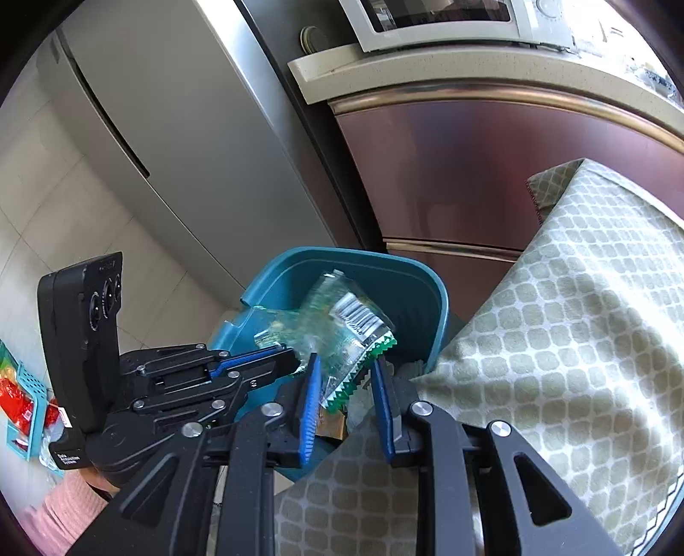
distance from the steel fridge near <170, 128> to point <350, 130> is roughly 14.0 in
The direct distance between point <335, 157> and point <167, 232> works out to 28.8 in.
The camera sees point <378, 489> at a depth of 3.2 in.
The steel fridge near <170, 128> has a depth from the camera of 13.9 in.
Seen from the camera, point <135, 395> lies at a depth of 4.5 in.
